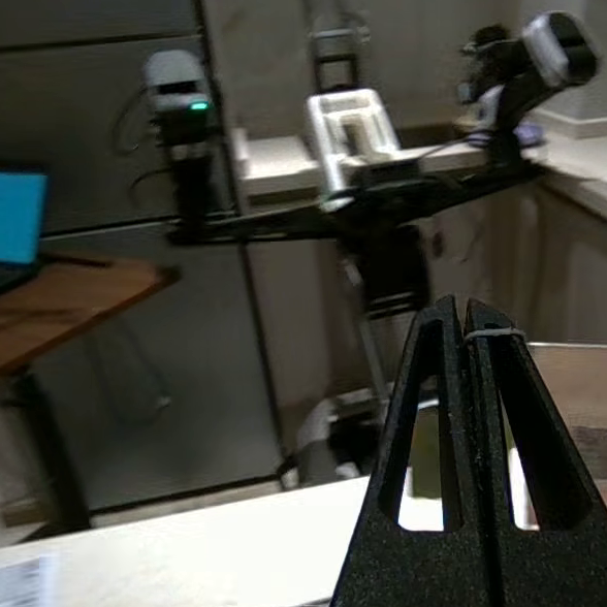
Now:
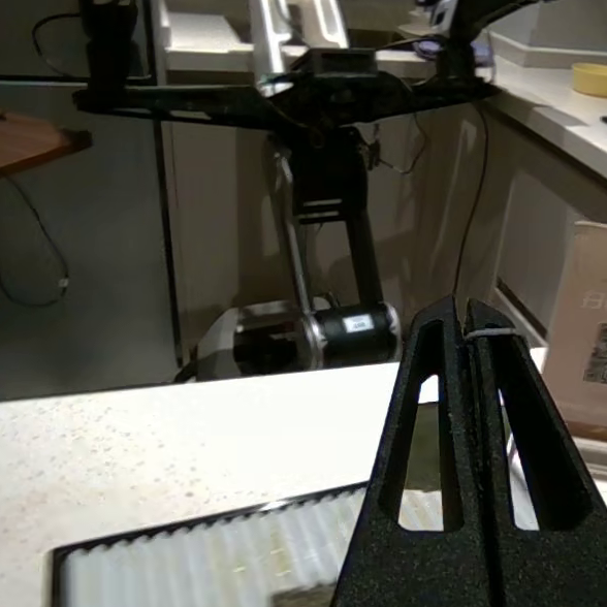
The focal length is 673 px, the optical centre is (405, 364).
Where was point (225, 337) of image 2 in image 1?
[319, 427]
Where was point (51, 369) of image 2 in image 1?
[171, 469]
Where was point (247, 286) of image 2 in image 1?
[338, 376]
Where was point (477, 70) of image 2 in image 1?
[526, 153]
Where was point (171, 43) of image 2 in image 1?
[250, 172]
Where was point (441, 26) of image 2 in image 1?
[485, 120]
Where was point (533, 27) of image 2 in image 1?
[581, 101]
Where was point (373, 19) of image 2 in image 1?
[434, 113]
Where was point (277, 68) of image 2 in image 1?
[336, 185]
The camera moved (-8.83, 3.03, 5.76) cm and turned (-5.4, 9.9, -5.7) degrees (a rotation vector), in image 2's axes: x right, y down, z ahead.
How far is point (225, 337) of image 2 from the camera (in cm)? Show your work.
Same point in image 1: (319, 427)
Lens distortion: small
Corrected for the turn = (319, 427) rotated by (5.4, -9.9, 5.7) degrees = (195, 349)
Parallax in x = 195 - 225 = -30 px
Pixels from centre = 195 - 405 = -210 px
Depth = (focal length * move right - pixels from centre * move ahead) / parallax = (673 * (-8.83) - (-210) * 5.76) / (-30) = (-5942.59 - (-1209.6)) / (-30) = -4732.99 / (-30) = 157.8 cm
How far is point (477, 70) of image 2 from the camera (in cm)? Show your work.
Same point in image 1: (526, 153)
Lens distortion: small
Corrected for the turn = (526, 153) rotated by (5.4, -9.9, 5.7) degrees = (434, 93)
Parallax in x = 434 - 477 = -43 px
Pixels from centre = 434 - 405 = 29 px
Depth = (focal length * move right - pixels from centre * move ahead) / parallax = (673 * (-8.83) - 29 * 5.76) / (-43) = (-5942.59 - 167.04) / (-43) = -6109.63 / (-43) = 142.1 cm
